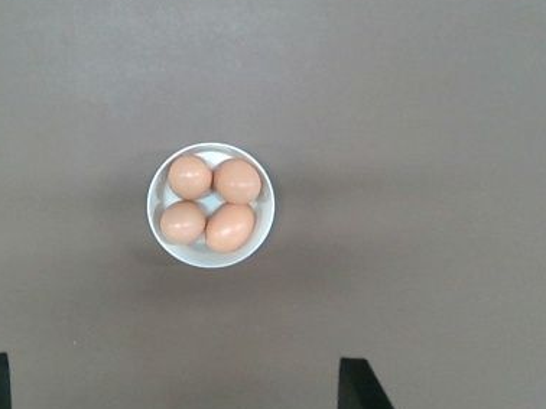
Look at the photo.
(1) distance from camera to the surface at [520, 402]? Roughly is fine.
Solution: From where the picture was taken, the surface at [520, 402] is about 66 cm away.
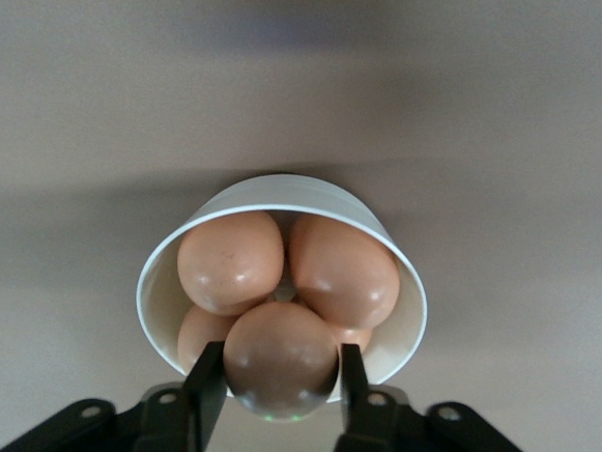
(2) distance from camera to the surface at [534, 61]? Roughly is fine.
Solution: From where the picture was taken, the surface at [534, 61] is about 15 cm away.
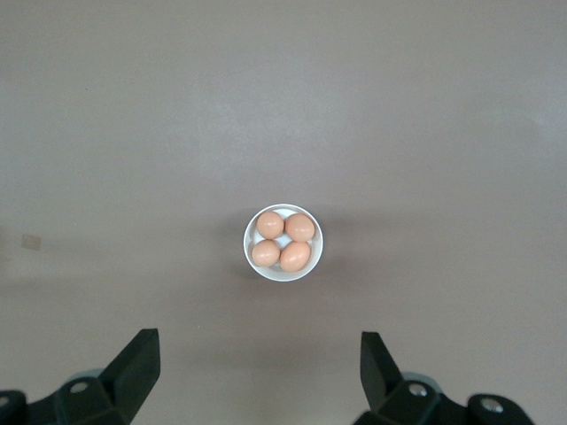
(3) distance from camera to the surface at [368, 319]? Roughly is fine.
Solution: From where the picture was taken, the surface at [368, 319] is about 59 cm away.
